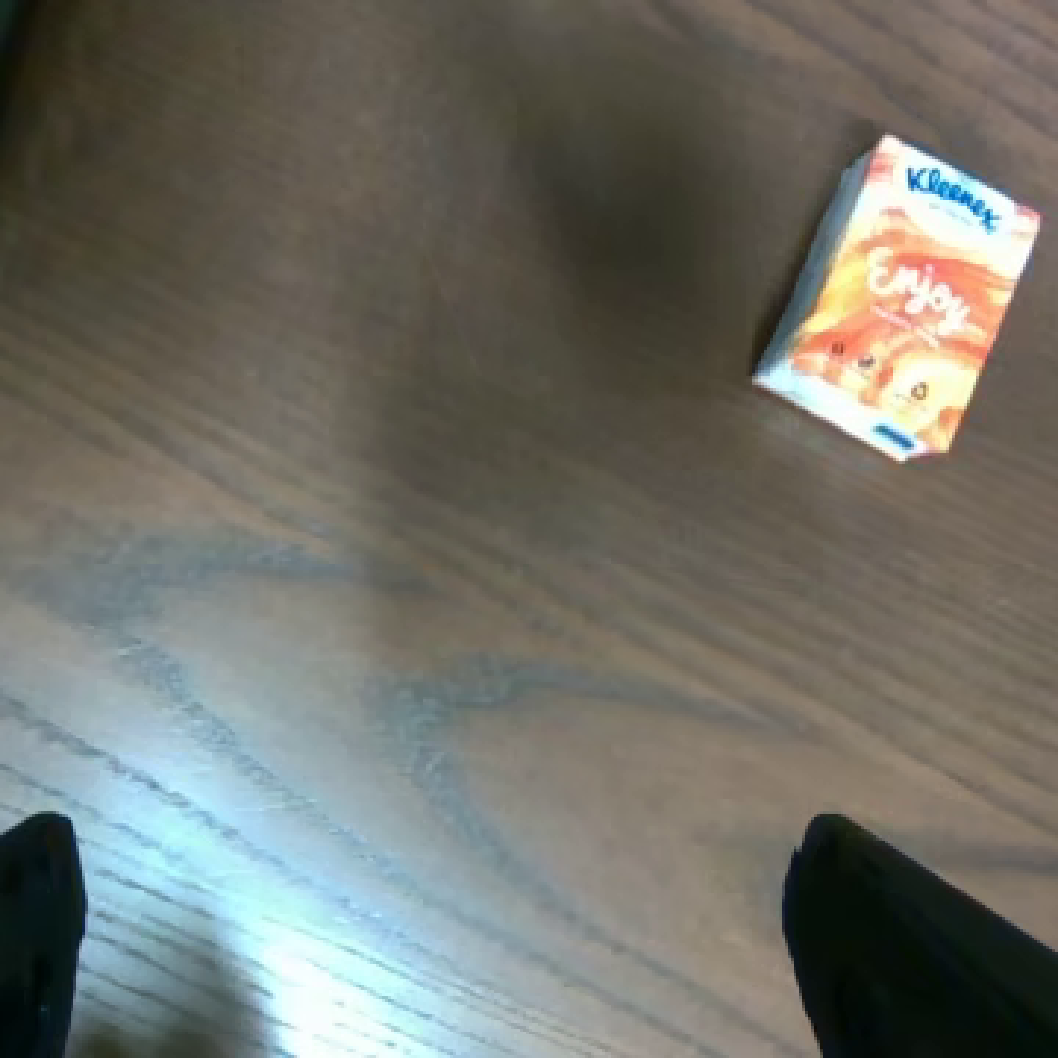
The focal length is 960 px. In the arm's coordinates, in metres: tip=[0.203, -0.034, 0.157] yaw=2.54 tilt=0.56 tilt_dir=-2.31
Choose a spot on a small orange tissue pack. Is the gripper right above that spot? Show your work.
Small orange tissue pack: at (883, 339)
Going straight down, the gripper lands at: (373, 711)
Error right in the image ≈ 0.130 m
Error up in the image ≈ 0.098 m
Image right, in the arm's axes = (cos(yaw), sin(yaw)) = (cos(2.54), sin(2.54)) = (-0.824, 0.566)
Image up, in the arm's axes = (-sin(yaw), cos(yaw)) = (-0.566, -0.824)
Move = error right * image right + error up * image up = 0.130 * (-0.824, 0.566) + 0.098 * (-0.566, -0.824) = (-0.163, -0.007) m
Target = tip + move = (0.203, -0.034) + (-0.163, -0.007) = (0.040, -0.041) m
Length of the move = sqrt((-0.163)^2 + (-0.007)^2) = 0.163 m
Lined up (within 0.02 m)? 0.163 >= 0.02, so no
